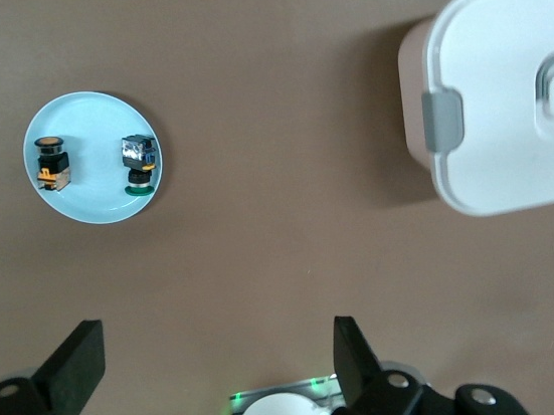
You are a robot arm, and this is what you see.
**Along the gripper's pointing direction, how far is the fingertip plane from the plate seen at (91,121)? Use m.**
Along the tool axis, the plate seen at (91,121) sits beyond the tool tip by 0.372 m.

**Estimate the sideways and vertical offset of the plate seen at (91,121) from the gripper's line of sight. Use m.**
Before approaching the plate seen at (91,121), the arm must first move 0.198 m to the left and 0.107 m up.

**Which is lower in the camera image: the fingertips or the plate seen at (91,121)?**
The fingertips are lower in the camera image.

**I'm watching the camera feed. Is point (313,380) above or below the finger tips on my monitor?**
Point (313,380) appears below the finger tips in the picture.

